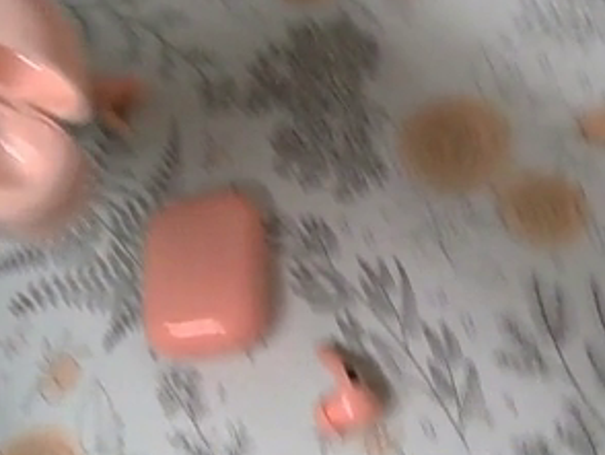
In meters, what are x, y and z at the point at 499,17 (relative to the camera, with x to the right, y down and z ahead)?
(0.077, -0.082, 0.313)

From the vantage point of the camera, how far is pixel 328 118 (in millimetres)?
314

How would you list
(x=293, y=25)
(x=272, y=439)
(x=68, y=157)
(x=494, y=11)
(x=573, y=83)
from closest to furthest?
(x=68, y=157), (x=272, y=439), (x=573, y=83), (x=494, y=11), (x=293, y=25)

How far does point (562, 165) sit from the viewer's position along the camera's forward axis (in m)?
0.282

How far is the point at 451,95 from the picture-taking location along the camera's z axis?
0.304 m

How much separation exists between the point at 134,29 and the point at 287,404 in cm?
18.3

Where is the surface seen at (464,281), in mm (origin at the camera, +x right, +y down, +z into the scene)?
(56, 18, 275)

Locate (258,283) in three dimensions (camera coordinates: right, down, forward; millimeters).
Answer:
(-15, 19, 278)

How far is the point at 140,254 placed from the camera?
0.311m

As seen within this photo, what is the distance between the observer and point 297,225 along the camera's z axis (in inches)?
11.79

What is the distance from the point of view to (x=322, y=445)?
26.5cm

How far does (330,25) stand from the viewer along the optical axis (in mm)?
332

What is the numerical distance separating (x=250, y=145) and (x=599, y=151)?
0.131 meters

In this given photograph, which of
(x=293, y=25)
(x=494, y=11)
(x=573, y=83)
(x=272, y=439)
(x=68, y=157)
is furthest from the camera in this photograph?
(x=293, y=25)

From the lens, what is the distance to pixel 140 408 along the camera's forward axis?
0.286 metres

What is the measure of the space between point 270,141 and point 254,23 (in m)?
0.059

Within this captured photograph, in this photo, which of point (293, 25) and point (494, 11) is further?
point (293, 25)

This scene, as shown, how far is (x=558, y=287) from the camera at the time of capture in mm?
265

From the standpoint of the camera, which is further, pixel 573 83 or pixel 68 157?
pixel 573 83

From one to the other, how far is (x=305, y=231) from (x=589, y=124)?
0.110 m

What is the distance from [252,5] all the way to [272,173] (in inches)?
3.29

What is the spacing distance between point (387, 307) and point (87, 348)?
0.371 feet

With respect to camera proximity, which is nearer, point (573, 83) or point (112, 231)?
point (573, 83)
